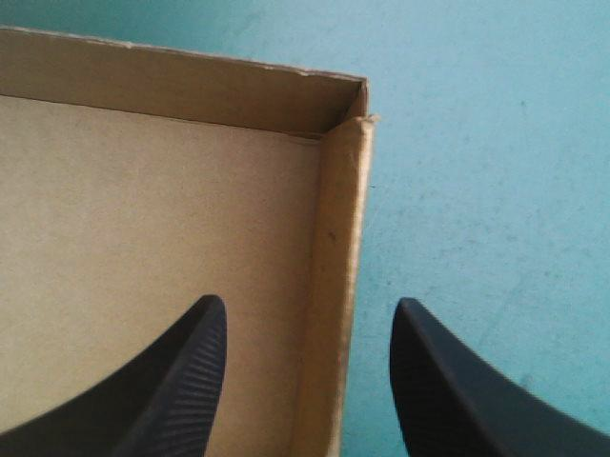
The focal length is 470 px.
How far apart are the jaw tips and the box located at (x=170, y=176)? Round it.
Around 14 centimetres
